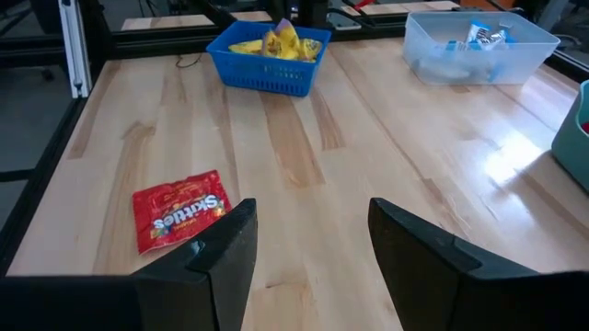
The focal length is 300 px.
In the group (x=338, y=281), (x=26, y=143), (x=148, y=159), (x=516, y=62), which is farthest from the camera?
(x=26, y=143)

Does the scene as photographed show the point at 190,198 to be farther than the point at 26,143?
No

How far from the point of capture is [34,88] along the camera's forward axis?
1.963m

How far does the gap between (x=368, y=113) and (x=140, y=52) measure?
0.384 metres

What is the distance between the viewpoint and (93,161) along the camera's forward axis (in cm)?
32.1

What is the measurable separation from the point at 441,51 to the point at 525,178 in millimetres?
205

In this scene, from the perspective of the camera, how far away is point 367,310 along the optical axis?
0.715 ft

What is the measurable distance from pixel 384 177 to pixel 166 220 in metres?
0.215

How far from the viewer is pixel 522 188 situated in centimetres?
30.5

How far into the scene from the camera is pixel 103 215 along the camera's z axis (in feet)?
0.890

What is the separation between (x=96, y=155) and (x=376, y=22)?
1.729 ft

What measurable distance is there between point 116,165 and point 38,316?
0.324 m

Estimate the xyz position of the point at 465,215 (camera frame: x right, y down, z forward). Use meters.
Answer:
(0.162, 0.049, 0.280)

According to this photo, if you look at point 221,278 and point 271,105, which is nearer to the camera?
point 221,278

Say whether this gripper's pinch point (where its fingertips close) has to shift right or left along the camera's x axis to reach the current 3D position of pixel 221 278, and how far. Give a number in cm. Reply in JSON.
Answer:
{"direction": "left", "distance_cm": 2.5}

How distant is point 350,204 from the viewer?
0.287 metres

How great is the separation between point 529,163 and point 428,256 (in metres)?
0.349

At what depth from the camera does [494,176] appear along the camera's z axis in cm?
31.7

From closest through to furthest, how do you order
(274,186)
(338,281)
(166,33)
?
(338,281) < (274,186) < (166,33)

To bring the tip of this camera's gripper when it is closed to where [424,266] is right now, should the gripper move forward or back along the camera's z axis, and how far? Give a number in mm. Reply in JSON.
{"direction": "back", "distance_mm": 35}

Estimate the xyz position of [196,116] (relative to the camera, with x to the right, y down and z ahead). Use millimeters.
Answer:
(-123, -61, 383)

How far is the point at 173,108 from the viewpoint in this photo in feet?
1.290

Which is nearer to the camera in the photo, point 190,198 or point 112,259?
point 112,259

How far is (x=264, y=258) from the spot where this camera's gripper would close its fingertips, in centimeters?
15.2

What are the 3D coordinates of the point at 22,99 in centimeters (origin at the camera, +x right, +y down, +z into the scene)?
(-169.8, -40.1, 186.2)

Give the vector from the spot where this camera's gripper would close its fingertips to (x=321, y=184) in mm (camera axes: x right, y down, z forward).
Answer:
(18, 2, 195)

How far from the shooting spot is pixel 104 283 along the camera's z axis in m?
0.034
